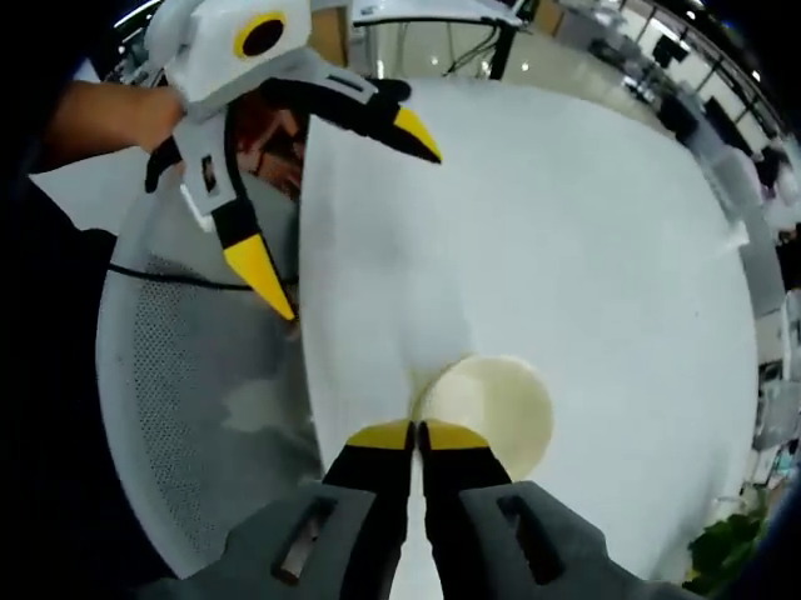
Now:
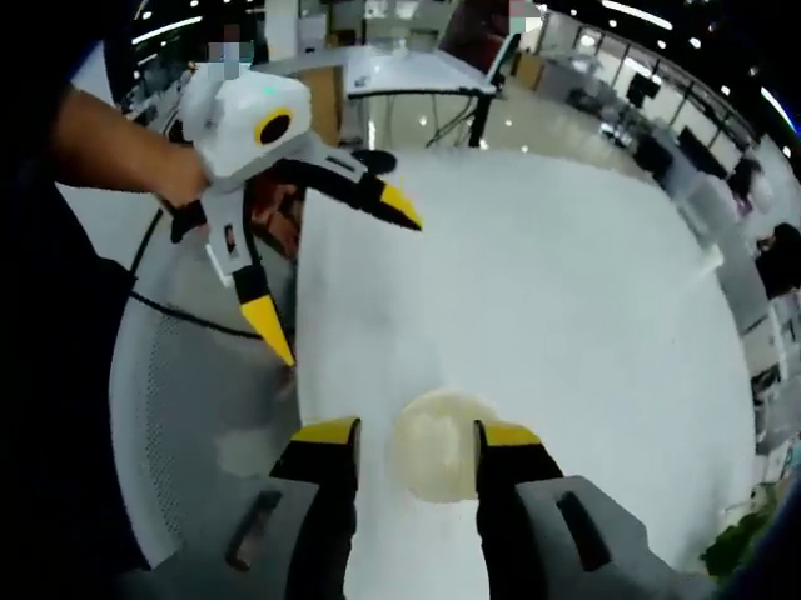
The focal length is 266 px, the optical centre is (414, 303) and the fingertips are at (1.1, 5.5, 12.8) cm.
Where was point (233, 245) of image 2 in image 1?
[213, 180]
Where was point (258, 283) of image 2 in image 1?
[245, 220]
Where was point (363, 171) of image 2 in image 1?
[373, 92]
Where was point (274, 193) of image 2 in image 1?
[269, 126]
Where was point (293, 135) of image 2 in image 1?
[286, 49]
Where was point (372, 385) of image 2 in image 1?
[388, 342]
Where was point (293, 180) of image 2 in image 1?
[287, 104]
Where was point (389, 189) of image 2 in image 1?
[404, 112]
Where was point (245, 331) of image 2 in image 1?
[235, 284]
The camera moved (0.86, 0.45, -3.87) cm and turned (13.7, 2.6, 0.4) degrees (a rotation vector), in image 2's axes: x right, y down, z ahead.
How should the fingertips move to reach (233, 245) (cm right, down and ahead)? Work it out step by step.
Match in image 1: (213, 180)
Lens distortion: too large to triangulate
Estimated depth ≈ 14.3 cm
Right of the camera ≈ -12.0 cm
Down from the camera ≈ -3.8 cm
From the fingertips = (right, down, depth) - fingertips = (-12.0, -3.8, 14.3) - (1.1, 5.5, 12.8) = (-13.1, -9.3, 1.5) cm
Between the fingers? no
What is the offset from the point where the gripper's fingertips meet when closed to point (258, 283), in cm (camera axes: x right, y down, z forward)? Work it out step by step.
Match in image 1: (245, 220)
Lens distortion: too large to triangulate
Estimated depth ≈ 14.5 cm
Right of the camera ≈ -9.7 cm
Down from the camera ≈ -1.3 cm
From the fingertips = (right, down, depth) - fingertips = (-9.7, -1.3, 14.5) - (1.1, 5.5, 12.8) = (-10.8, -6.8, 1.7) cm
Between the fingers? no
